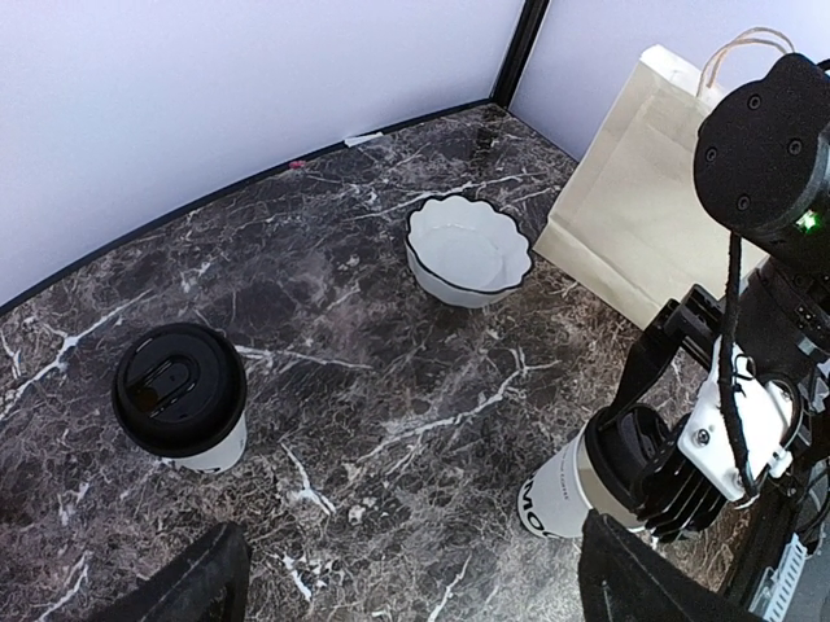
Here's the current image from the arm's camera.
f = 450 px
**Question:** Going by the image alone, is the black lid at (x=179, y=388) on the right or the left of the brown paper bag at (x=629, y=230)?
**Answer:** Left

**Question:** To reach the white scalloped bowl at (x=468, y=255), which way would the brown paper bag at (x=629, y=230) need to slide across the image, right or left?
**Answer:** Left

**Question:** From the camera's point of view, does the black lid need to move closer or farther to get to the white scalloped bowl at (x=468, y=255)?
**Answer:** Farther

